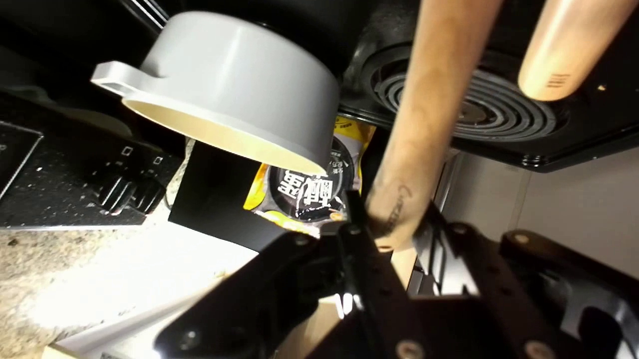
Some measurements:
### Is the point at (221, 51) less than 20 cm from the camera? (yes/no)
no

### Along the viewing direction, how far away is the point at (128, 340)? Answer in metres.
about 0.78 m

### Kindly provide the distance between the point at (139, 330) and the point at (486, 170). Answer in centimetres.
about 212 cm

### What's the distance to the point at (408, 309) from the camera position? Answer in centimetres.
about 8 cm

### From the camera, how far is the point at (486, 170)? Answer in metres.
about 2.32 m

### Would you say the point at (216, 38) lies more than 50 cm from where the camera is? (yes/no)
no

